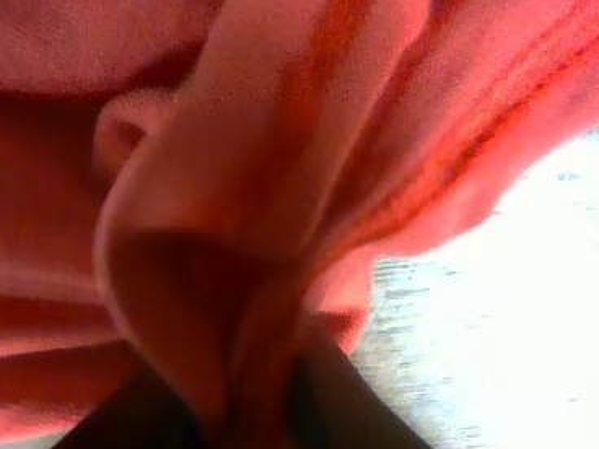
Horizontal and vertical move so the jaws point at the orange-red cloth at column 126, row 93?

left 0.019 meters and up 0.044 meters

How far ahead of the fingertips, in the direction they point, is the orange-red cloth?

0.013 meters

